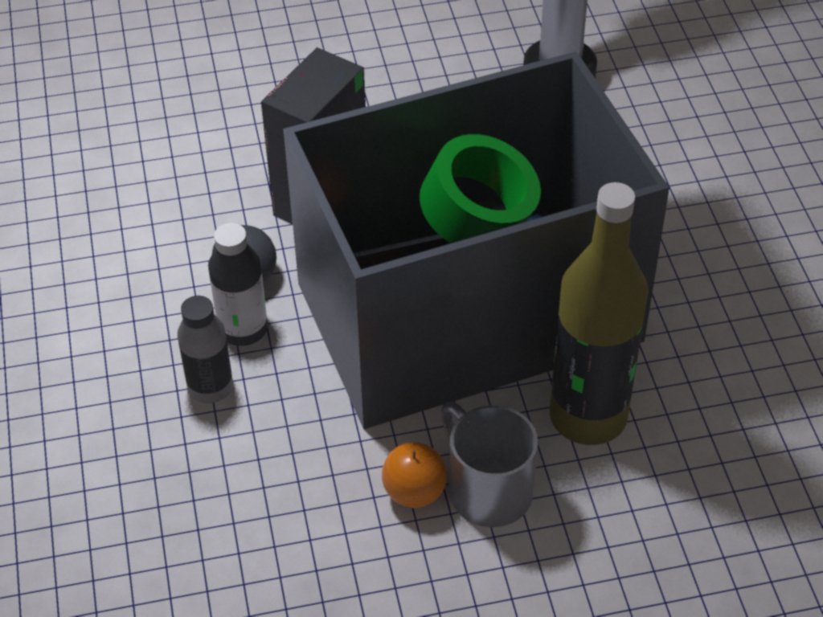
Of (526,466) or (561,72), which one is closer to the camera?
(526,466)

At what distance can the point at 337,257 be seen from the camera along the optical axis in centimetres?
141.4

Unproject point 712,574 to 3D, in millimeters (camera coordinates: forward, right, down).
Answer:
(1425, 269, 238)

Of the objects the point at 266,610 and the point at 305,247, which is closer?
the point at 266,610

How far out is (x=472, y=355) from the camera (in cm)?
150.8

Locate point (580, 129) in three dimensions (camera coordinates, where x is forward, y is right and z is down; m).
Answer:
(1.579, 0.168, -0.177)

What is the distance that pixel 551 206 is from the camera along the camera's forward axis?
170.0 centimetres

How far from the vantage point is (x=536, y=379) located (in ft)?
5.147

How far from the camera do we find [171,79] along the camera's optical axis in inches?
73.21

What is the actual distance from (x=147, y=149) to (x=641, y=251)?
1.984ft

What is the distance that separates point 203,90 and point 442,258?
0.573 meters

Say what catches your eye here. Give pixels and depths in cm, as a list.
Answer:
- bottle (599, 328): 138.4 cm

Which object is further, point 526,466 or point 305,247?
point 305,247

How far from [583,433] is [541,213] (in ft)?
0.971

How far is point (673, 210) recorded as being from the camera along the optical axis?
1.716m

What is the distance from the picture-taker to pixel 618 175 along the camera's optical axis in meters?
1.518

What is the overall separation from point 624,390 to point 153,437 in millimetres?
451

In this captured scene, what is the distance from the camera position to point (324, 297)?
153.1 centimetres
